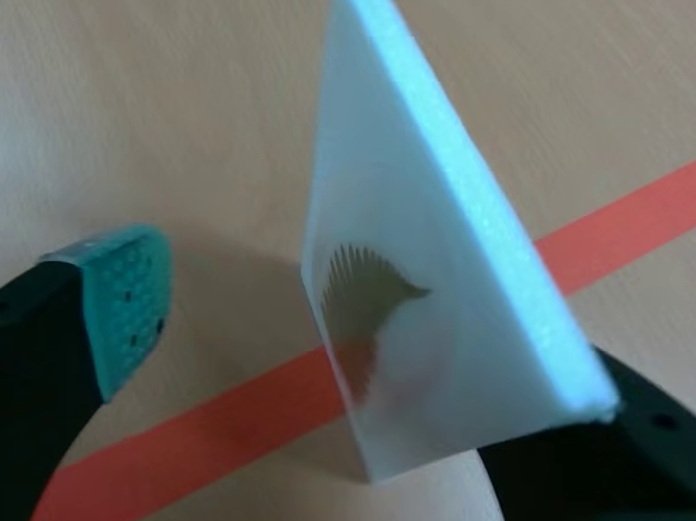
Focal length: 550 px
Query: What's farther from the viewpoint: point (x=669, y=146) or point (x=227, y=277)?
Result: point (x=669, y=146)
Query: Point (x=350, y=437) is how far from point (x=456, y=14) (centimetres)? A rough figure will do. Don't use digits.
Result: seventeen centimetres
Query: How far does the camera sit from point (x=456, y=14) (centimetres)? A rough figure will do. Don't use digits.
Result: twenty-two centimetres
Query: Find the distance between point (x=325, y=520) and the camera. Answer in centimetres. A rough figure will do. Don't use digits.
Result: fifteen centimetres
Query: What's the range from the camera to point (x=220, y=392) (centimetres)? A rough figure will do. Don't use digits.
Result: sixteen centimetres
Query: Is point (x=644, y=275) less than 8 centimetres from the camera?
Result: no
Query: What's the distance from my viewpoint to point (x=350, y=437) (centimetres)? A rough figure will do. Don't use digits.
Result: sixteen centimetres
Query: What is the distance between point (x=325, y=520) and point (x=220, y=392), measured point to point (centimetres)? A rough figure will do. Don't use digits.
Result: five centimetres
